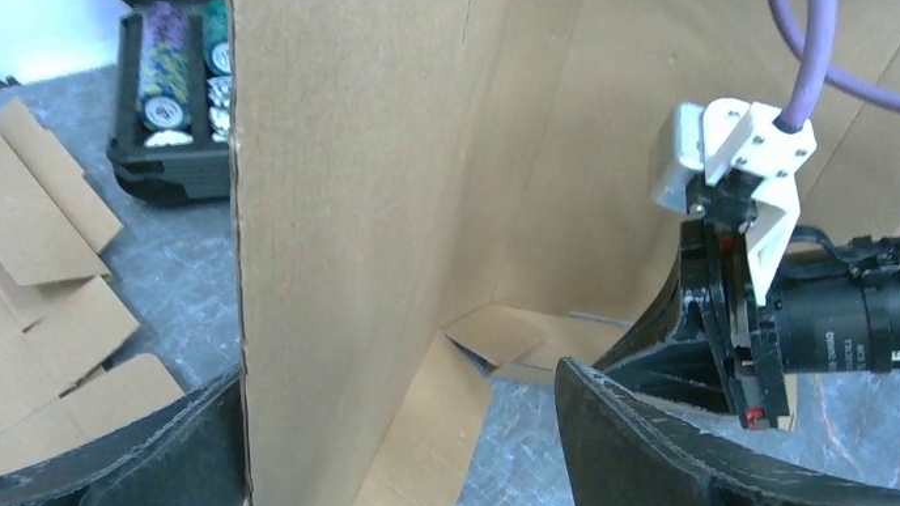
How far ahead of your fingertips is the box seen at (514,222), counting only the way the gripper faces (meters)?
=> 0.214 m.
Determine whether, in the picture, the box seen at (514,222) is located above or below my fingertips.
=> Above.
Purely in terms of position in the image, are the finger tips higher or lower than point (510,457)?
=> Higher.
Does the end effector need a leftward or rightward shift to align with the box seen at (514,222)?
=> Right.
